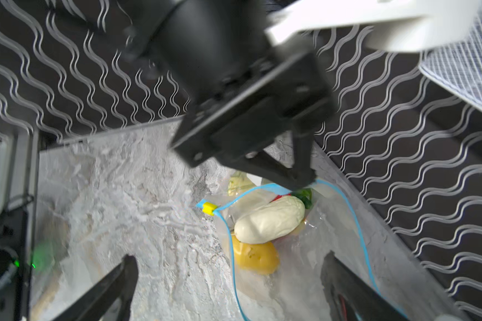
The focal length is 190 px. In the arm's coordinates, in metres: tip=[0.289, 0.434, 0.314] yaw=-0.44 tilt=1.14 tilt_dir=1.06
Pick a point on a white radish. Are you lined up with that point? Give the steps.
White radish: at (270, 219)
Going straight down, the gripper lands at: (202, 302)
Gap right in the image ≈ 0.082 m
Gap up in the image ≈ 0.080 m
Image right, in the arm's axes = (cos(yaw), sin(yaw)) = (cos(-0.44), sin(-0.44)) = (0.905, -0.426)
Image up, in the arm's axes = (-sin(yaw), cos(yaw)) = (0.426, 0.905)
Move = gap right * image right + gap up * image up = 0.082 * (0.905, -0.426) + 0.080 * (0.426, 0.905) = (0.108, 0.037) m
Goal = tip + move = (0.289, 0.434) + (0.108, 0.037) = (0.397, 0.471) m
Distance to move = sqrt(0.108^2 + 0.037^2) = 0.114 m
Lined up (within 0.02 m)? 0.114 >= 0.02, so no
